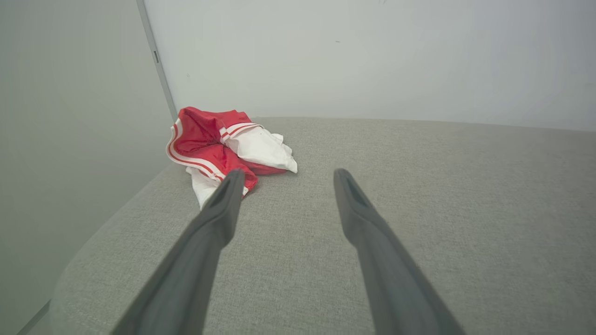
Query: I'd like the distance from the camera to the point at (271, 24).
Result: 64.4 centimetres
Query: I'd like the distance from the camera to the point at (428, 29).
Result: 56.7 centimetres
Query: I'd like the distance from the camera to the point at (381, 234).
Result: 6.8 centimetres
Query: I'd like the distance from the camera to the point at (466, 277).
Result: 20.2 centimetres
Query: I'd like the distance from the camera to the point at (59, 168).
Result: 50.8 centimetres
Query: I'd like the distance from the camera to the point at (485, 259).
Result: 21.1 centimetres
